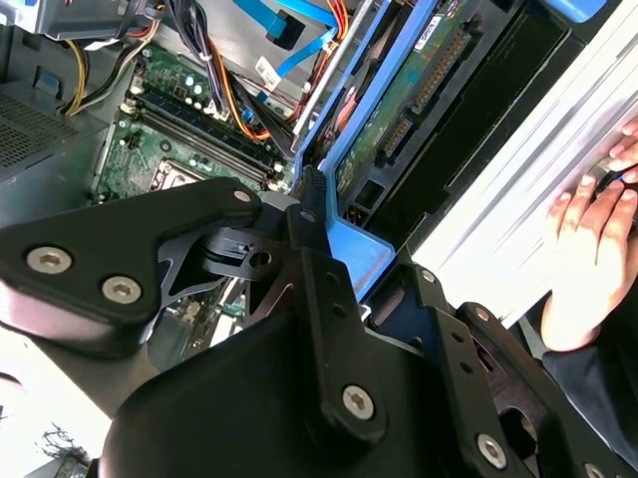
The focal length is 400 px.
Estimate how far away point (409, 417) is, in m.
0.07
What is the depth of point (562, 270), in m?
0.43
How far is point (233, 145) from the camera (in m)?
0.38
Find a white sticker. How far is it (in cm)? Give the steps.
Pixel: (266, 72)
Opposite edges: (258, 60), (275, 86)
Size in pixels = sqrt((275 - 258)**2 + (86 - 60)**2) = 31 px
True size ~ 2.5 cm
Distance from the camera = focal length * true size / size in pixels = 400 * 2.5 / 31 = 32.3 cm
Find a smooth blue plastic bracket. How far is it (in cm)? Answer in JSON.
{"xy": [366, 254], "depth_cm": 13.4}
